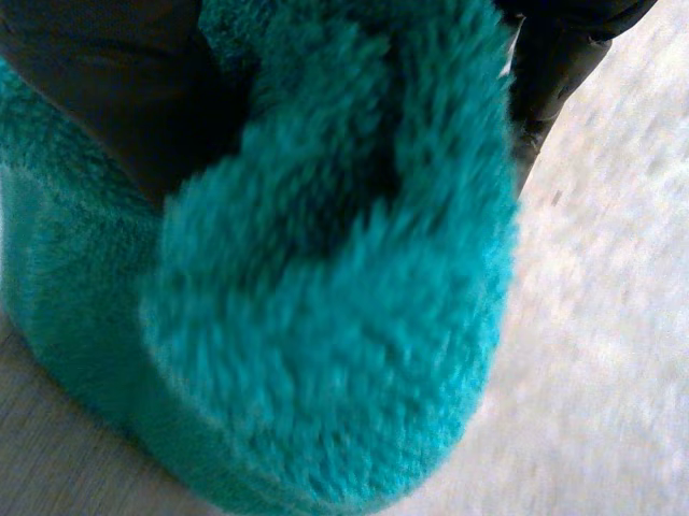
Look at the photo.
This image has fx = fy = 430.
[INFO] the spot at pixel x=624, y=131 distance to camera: 456 mm
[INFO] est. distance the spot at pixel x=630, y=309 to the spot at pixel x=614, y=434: 147 mm
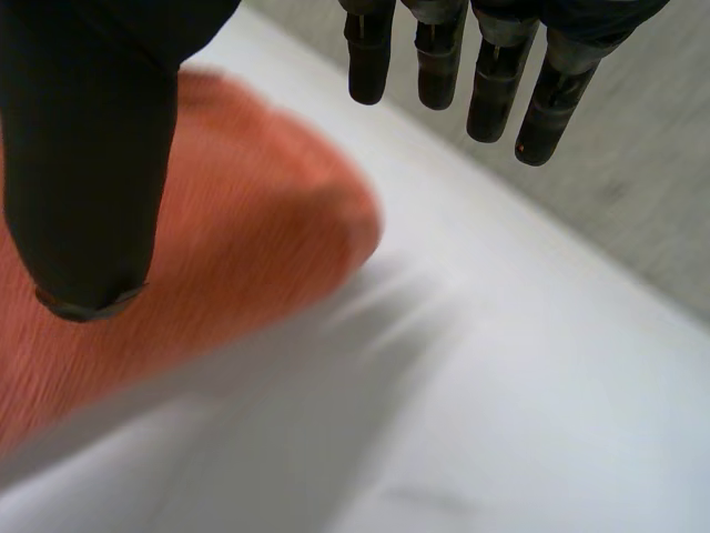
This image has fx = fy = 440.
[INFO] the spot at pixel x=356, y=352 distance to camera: 216 mm
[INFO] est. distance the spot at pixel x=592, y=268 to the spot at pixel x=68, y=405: 524 mm
